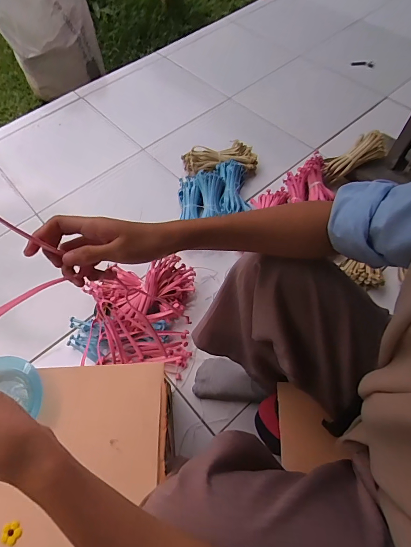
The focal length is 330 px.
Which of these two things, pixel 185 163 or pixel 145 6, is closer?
pixel 185 163

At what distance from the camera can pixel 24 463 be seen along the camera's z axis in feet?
0.691

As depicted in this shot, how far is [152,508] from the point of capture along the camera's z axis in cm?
30.7

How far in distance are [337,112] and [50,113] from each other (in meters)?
1.020

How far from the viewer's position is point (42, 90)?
144.0 centimetres

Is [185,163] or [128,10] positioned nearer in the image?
[185,163]

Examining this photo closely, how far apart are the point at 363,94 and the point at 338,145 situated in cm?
29.4

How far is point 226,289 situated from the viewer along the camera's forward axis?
50.0 cm

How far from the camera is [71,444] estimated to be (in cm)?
45.3

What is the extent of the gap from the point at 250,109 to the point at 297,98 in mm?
180

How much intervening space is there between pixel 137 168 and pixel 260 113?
451 mm

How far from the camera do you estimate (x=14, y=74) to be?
5.397 ft

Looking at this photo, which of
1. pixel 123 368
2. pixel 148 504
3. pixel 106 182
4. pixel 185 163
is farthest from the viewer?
pixel 106 182

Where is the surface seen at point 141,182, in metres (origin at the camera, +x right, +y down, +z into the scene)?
(-0.221, -0.315, 1.141)

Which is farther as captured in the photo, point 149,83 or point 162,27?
point 162,27

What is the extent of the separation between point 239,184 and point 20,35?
1053 mm

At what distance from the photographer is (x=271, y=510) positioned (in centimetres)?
30.2

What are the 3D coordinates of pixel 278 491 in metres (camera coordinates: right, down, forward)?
(0.074, 0.220, 0.332)

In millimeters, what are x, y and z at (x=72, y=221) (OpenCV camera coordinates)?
(-127, -49, 314)

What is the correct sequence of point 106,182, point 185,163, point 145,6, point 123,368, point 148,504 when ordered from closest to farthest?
1. point 148,504
2. point 123,368
3. point 185,163
4. point 106,182
5. point 145,6

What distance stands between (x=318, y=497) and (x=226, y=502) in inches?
4.63

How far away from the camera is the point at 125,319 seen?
0.732m

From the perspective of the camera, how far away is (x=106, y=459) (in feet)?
1.434
